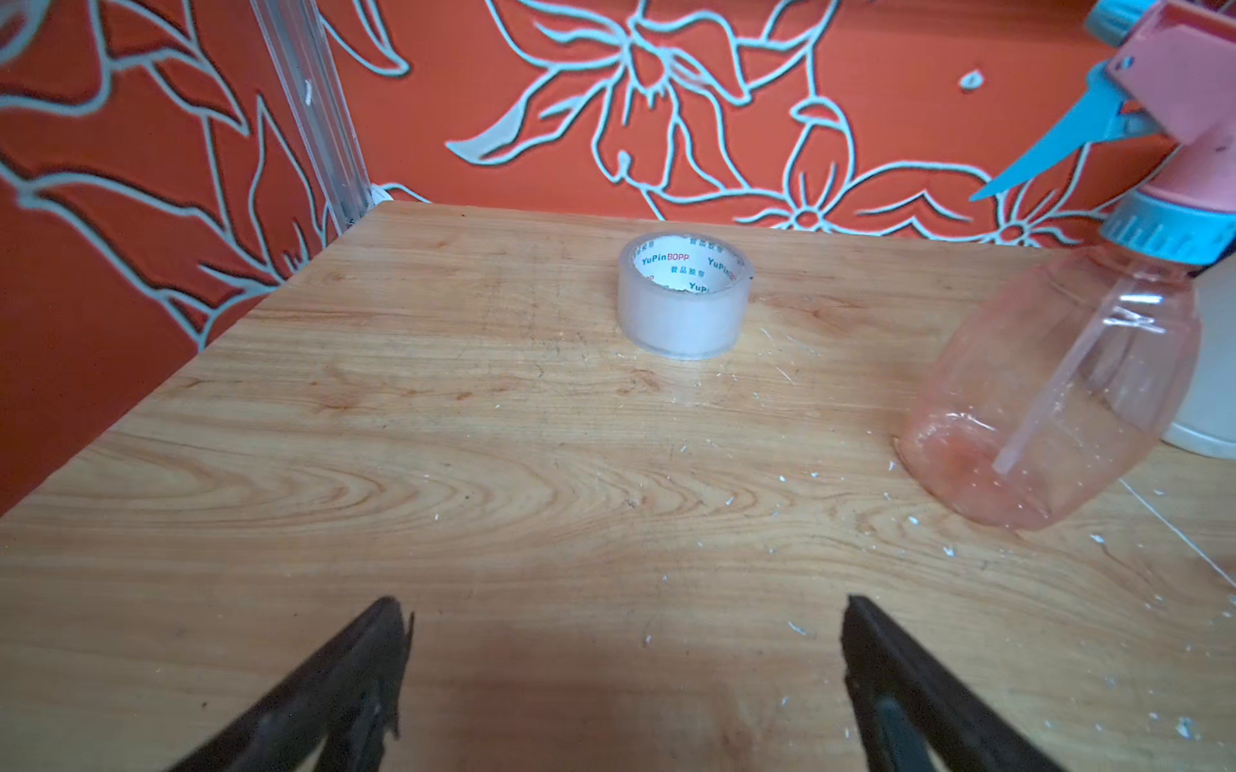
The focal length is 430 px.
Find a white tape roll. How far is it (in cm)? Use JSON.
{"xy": [684, 277], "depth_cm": 34.5}
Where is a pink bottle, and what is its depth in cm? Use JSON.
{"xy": [1053, 390], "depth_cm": 17.5}
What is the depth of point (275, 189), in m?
0.376
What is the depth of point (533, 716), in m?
0.148
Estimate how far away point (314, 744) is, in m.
0.071
